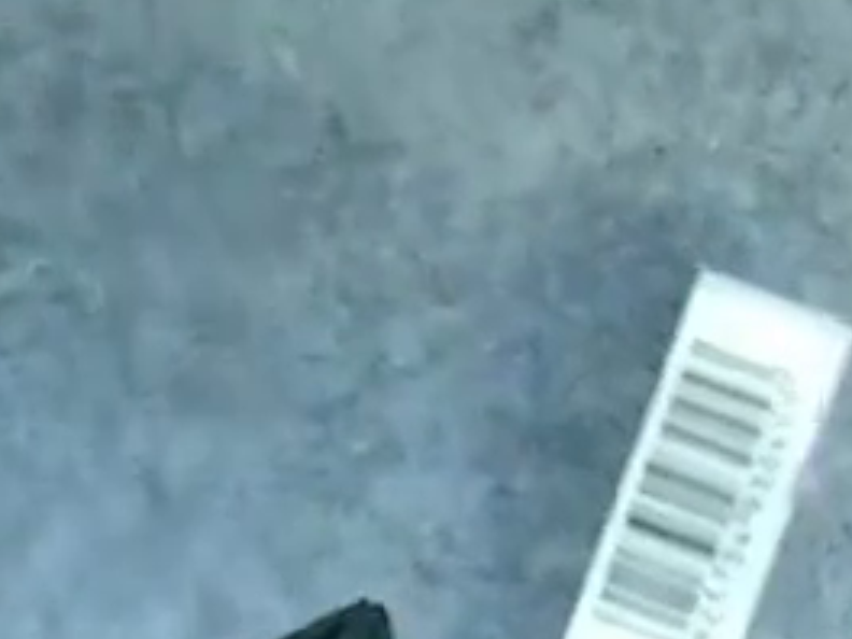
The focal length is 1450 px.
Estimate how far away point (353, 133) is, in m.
0.15
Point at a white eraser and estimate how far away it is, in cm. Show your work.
Pixel: (753, 372)
Edges: (588, 568), (746, 625)
Apparent size = √((746 - 588)² + (625 - 568)²) = 168 px
Real size ≈ 1.5 cm
Depth = focal length · real size / apparent size = 1450 · 1.5 / 168 = 12.9 cm
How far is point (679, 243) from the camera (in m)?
0.15
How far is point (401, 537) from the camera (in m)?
0.15
